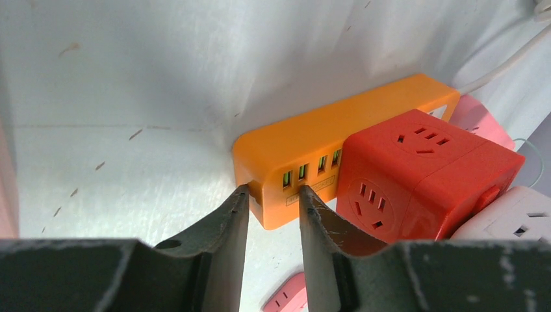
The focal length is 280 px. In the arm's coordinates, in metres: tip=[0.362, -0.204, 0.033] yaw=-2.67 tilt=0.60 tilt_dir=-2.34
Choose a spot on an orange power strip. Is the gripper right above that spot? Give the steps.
Orange power strip: pixel (288, 152)
Where the gripper would land: (274, 192)
Offset right in the picture ~ 0.008 m
Offset up in the picture ~ 0.024 m
Picture right, in the arm's axes = (cos(yaw), sin(yaw)) = (cos(-2.67), sin(-2.67)) = (-0.891, -0.454)
Picture up, in the arm's axes = (-sin(yaw), cos(yaw)) = (0.454, -0.891)
Move = offset right * picture right + offset up * picture up = 0.008 * (-0.891, -0.454) + 0.024 * (0.454, -0.891) = (0.004, -0.025) m
Goal = tip + move = (0.362, -0.204) + (0.004, -0.025) = (0.366, -0.229) m
Distance to move = sqrt(0.004**2 + (-0.025)**2) = 0.025 m
Lined up (within 0.02 m)? 0.025 >= 0.02, so no
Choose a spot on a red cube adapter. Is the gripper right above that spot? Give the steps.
Red cube adapter: pixel (425, 172)
Where the gripper would land: (274, 192)
Offset right in the picture ~ 0.053 m
Offset up in the picture ~ 0.022 m
Picture right, in the arm's axes = (cos(yaw), sin(yaw)) = (cos(-2.67), sin(-2.67)) = (-0.891, -0.454)
Picture up, in the arm's axes = (-sin(yaw), cos(yaw)) = (0.454, -0.891)
Move = offset right * picture right + offset up * picture up = 0.053 * (-0.891, -0.454) + 0.022 * (0.454, -0.891) = (-0.037, -0.044) m
Goal = tip + move = (0.362, -0.204) + (-0.037, -0.044) = (0.325, -0.248) m
Distance to move = sqrt((-0.037)**2 + (-0.044)**2) = 0.057 m
Lined up (within 0.02 m)? 0.057 >= 0.02, so no
